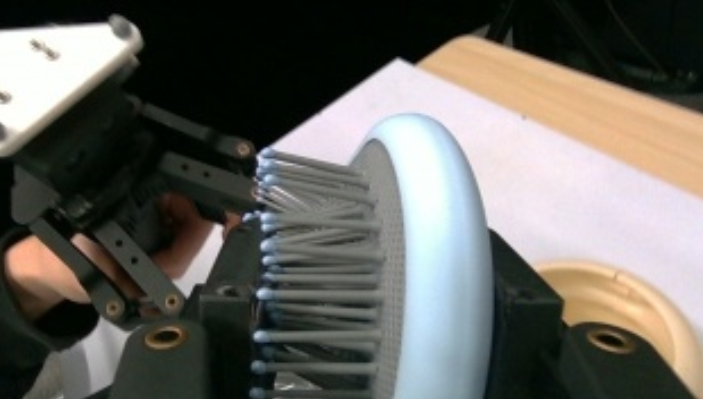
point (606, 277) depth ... 25 cm
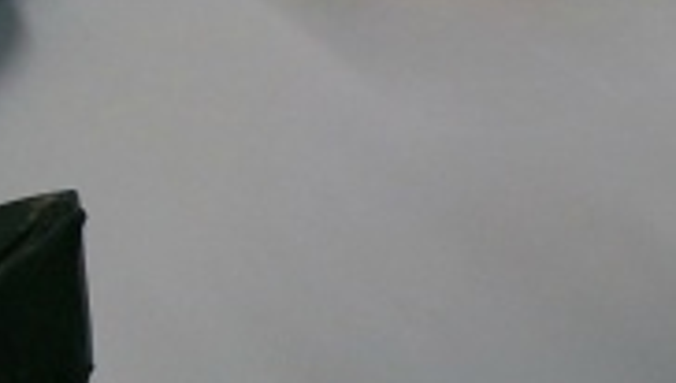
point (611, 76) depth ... 24 cm
